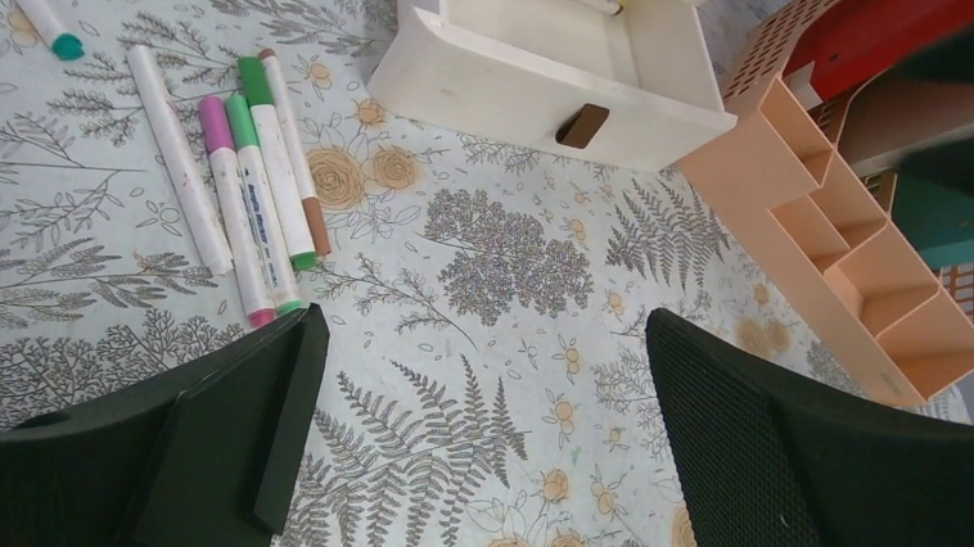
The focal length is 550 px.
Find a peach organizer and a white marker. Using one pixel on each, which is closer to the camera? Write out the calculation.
Peach organizer: pixel (770, 173), depth ≈ 44.5 cm
White marker: pixel (180, 162), depth ≈ 26.6 cm
Comparison: 26.6 < 44.5
Closer: white marker
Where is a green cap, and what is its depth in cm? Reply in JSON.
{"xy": [251, 68], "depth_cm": 29.9}
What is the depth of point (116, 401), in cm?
8.3
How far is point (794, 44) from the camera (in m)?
0.501
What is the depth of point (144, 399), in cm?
8.3
